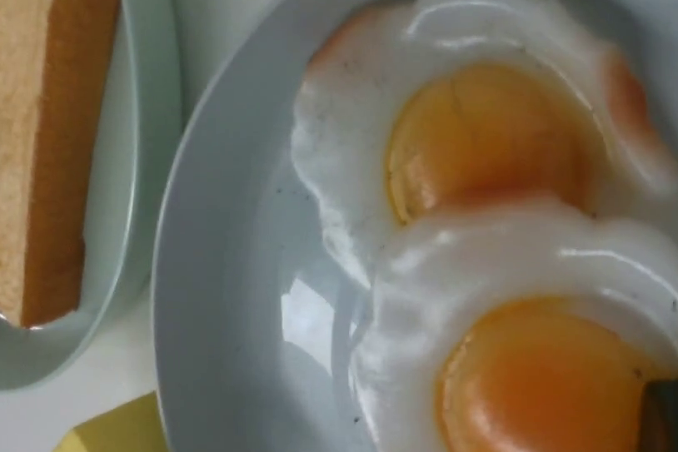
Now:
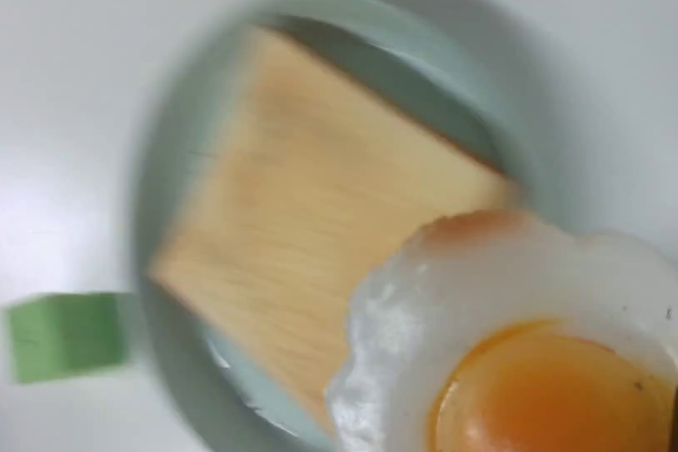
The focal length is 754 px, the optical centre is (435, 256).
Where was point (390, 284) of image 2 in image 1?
moved
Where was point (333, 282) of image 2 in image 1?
out of view
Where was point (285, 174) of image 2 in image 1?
out of view
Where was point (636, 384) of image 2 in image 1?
moved
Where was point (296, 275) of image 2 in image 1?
out of view
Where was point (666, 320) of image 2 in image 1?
moved
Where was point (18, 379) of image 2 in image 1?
out of view
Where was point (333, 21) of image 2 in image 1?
out of view
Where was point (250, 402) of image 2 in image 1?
out of view
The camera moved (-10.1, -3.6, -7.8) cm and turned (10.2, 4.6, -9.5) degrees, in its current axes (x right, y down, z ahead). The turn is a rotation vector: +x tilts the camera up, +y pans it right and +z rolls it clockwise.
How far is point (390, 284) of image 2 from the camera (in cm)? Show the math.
Match in image 1: it moved, so can't triangulate
Depth by eye ~ 13.2 cm
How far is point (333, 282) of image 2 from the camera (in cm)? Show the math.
Match in image 1: out of view, so can't triangulate
Depth by eye ~ 27.5 cm
